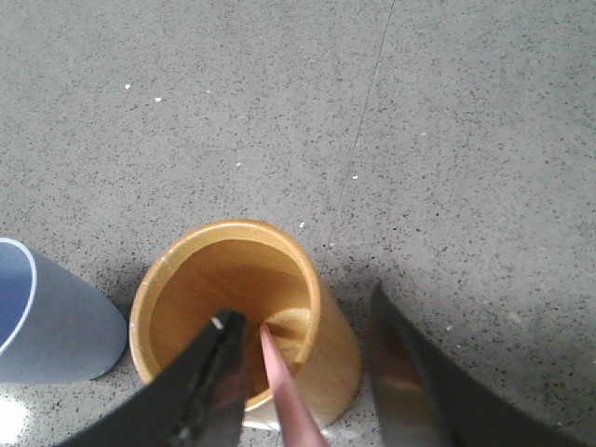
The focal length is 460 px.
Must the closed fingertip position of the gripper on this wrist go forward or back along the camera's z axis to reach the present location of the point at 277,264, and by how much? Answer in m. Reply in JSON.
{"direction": "forward", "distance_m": 0.114}

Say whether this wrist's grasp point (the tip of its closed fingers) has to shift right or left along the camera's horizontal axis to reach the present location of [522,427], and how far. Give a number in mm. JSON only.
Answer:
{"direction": "right", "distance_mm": 28}

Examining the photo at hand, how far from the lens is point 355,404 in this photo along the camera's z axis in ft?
0.91

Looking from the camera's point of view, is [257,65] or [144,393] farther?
[257,65]

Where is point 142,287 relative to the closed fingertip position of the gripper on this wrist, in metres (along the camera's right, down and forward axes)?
(-0.069, 0.000, 0.082)

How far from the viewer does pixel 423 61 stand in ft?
1.26

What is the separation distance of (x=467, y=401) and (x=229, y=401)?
0.160ft

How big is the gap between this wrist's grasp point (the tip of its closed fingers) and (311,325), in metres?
0.06

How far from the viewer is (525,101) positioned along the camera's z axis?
0.34 metres

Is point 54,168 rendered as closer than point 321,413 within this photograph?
No

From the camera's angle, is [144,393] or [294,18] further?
[294,18]

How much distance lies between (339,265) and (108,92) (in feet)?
1.03

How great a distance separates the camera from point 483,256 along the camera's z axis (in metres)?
0.30

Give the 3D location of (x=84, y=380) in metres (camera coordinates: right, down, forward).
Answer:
(-0.151, 0.120, 0.332)

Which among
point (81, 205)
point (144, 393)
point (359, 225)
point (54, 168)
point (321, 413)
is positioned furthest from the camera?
point (54, 168)

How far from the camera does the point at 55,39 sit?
21.45 inches

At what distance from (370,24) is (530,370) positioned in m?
0.31

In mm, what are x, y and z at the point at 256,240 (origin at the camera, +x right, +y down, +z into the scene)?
(-17, 13, 205)

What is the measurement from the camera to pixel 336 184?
352 millimetres

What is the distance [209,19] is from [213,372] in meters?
0.47

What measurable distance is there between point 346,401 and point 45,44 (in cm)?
52.7

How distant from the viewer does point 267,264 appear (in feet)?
0.76

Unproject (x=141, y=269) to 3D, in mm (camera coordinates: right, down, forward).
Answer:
(-122, 45, 363)

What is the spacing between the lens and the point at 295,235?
340 mm

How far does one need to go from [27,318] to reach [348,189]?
221 mm

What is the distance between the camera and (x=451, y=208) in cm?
31.9

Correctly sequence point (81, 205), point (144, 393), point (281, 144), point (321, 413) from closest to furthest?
point (144, 393), point (321, 413), point (281, 144), point (81, 205)
